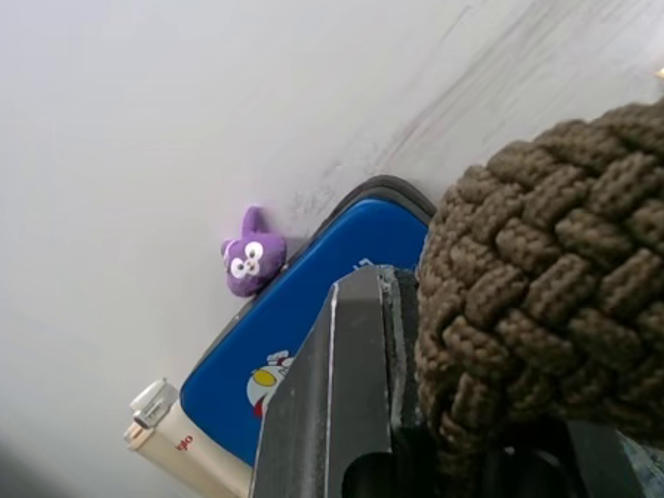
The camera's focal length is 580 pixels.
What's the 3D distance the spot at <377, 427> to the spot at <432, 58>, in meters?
0.706 meters
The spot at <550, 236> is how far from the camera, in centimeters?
5.9 centimeters
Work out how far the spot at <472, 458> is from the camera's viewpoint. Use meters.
0.059 meters
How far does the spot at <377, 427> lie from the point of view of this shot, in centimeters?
5.9 centimeters
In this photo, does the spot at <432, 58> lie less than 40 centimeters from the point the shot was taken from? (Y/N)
N
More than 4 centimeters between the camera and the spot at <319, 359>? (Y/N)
Y
